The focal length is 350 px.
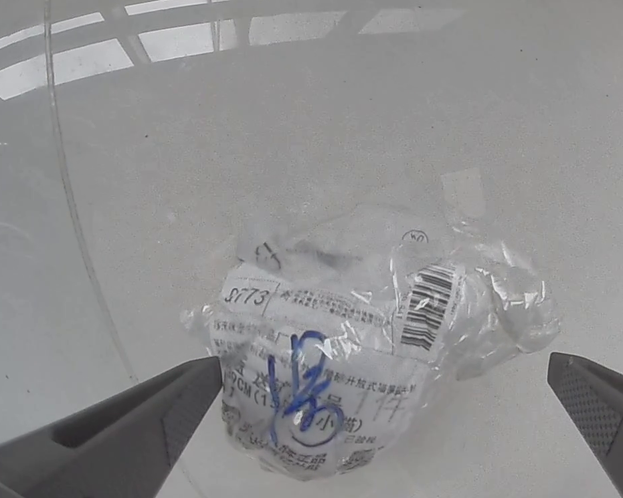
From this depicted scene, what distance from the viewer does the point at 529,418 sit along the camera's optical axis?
22.5 cm

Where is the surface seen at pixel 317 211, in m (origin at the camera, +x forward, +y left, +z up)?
(0.156, -0.003, 0.017)

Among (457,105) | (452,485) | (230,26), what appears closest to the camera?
(230,26)

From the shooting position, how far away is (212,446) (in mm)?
164

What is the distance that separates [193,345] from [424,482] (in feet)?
0.58

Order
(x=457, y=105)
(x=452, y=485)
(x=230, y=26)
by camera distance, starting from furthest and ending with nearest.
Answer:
(x=452, y=485) → (x=457, y=105) → (x=230, y=26)

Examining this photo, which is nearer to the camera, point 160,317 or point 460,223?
point 160,317

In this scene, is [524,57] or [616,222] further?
[616,222]

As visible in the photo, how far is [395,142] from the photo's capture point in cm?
15.9

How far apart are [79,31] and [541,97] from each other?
0.26m

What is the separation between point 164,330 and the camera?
0.15 m

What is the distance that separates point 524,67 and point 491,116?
48mm

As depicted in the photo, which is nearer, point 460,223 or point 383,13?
point 383,13

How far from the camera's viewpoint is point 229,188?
5.71 inches

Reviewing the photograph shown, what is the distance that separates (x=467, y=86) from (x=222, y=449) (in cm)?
23.0

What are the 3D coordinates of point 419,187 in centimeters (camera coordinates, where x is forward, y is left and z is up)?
(16.7, -5.4, 3.0)

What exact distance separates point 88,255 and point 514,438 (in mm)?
296

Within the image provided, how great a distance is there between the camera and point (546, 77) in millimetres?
177

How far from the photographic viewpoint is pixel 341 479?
187 millimetres

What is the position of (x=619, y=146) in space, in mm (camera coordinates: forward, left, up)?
(209, -256, 78)

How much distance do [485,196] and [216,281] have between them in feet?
0.48

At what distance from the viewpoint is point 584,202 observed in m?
0.20

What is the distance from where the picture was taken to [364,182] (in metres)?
0.16
